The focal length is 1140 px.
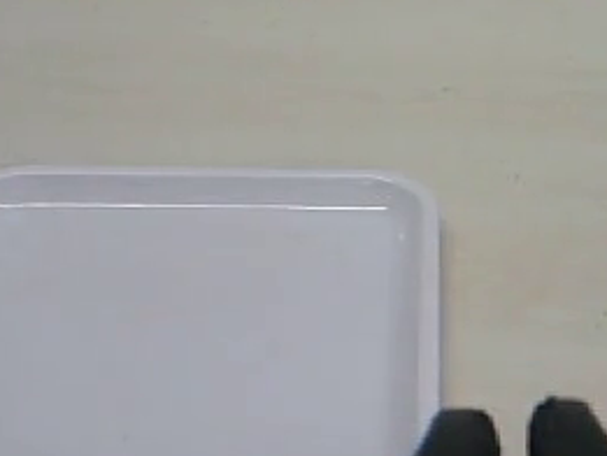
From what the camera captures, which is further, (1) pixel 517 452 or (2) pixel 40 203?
(2) pixel 40 203

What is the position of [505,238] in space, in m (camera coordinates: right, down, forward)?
(0.068, 0.004, 0.385)

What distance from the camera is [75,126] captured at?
0.453m

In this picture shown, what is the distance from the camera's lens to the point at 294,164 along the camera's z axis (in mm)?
428

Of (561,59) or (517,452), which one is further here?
(561,59)

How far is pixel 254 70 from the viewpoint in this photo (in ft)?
1.597

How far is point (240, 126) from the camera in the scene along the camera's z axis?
0.450 metres

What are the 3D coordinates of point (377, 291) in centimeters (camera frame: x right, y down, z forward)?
(2.3, 2.0, 36.3)

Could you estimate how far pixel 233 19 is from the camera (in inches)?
20.84

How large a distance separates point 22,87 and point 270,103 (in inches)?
3.91

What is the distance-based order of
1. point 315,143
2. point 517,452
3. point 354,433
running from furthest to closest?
point 315,143
point 354,433
point 517,452

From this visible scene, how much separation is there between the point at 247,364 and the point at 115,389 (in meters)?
0.037

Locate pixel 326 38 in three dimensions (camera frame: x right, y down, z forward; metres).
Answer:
(0.010, -0.084, 0.512)

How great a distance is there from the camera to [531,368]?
0.331 meters

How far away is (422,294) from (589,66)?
18.4 cm

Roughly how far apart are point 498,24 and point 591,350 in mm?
226

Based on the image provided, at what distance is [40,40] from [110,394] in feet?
0.745

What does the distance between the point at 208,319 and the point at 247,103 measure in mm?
133

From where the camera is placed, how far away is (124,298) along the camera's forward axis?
367 millimetres

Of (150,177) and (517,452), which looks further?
(150,177)

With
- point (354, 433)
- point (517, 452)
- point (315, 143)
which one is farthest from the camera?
point (315, 143)

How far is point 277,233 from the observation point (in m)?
0.392

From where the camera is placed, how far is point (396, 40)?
1.670 ft
